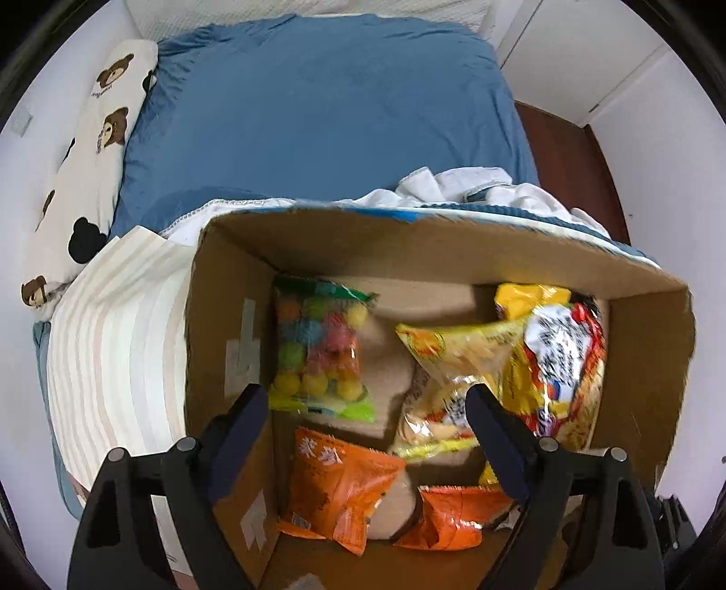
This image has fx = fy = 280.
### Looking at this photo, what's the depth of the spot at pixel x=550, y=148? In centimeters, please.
110.1 centimeters

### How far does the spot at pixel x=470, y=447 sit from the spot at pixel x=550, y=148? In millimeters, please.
1652 millimeters

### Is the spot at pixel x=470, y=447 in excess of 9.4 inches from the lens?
No

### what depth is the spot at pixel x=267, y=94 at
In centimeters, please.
55.8 centimeters

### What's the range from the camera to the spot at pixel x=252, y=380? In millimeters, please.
151 millimeters

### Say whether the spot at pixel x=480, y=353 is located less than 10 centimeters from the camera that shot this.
No

